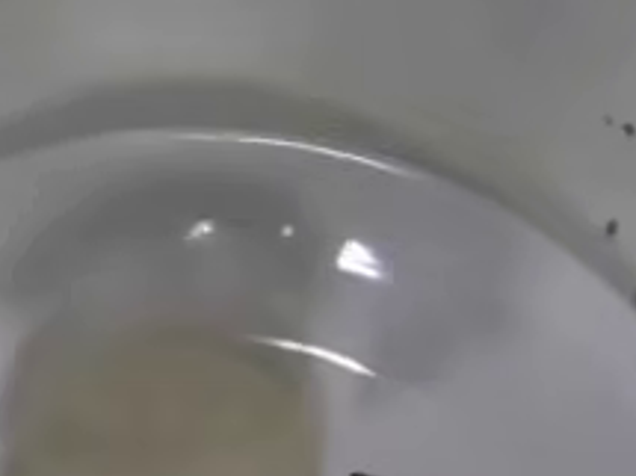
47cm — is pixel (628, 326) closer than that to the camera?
yes
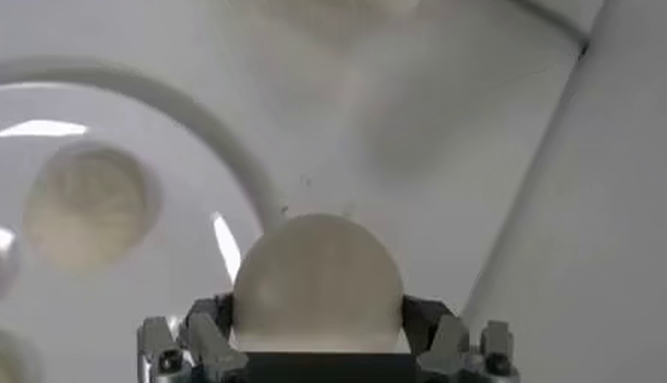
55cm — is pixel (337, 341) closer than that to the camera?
yes
